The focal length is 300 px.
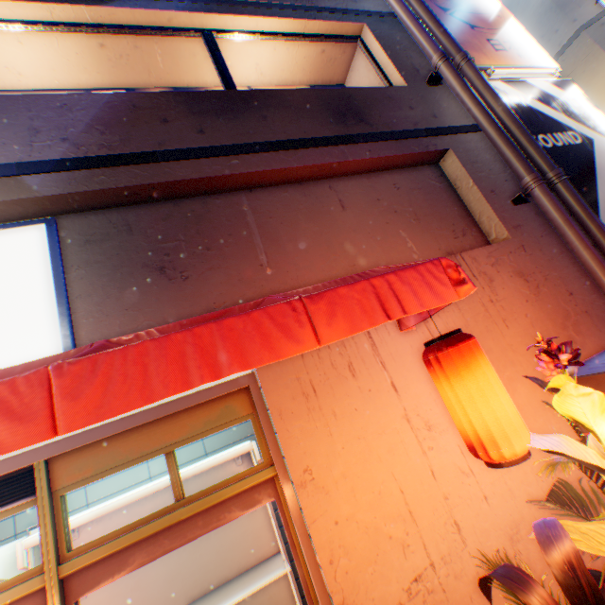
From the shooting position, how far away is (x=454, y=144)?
4.59 metres

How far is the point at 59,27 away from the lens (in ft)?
12.9

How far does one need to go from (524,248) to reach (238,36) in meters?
5.31

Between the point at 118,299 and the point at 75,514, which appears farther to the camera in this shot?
the point at 75,514

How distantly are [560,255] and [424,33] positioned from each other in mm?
4180

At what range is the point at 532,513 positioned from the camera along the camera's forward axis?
8.77 ft

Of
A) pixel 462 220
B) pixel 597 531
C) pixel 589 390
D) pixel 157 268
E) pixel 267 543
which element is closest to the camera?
pixel 589 390

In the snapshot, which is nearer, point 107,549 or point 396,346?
point 107,549

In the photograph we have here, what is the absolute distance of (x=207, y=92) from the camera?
382 centimetres

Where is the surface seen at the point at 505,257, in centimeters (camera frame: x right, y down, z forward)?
(260, -57, 387)

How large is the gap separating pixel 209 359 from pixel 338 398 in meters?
1.44

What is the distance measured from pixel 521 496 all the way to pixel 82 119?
569cm

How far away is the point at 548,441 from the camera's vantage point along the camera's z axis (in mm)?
2189

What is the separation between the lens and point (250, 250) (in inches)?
133

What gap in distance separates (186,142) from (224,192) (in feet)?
2.15

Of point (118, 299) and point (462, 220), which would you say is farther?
point (462, 220)

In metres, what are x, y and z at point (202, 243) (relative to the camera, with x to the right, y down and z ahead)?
(-1.09, -0.64, 3.29)

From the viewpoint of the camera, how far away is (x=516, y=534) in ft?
8.45

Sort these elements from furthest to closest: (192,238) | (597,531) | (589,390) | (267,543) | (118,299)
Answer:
(267,543)
(192,238)
(118,299)
(597,531)
(589,390)

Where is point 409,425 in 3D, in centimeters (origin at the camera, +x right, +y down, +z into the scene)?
(97, 111, 273)

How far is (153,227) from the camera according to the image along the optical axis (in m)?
3.23

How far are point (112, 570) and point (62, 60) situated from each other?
6.11 m

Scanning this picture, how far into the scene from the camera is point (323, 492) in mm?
2367
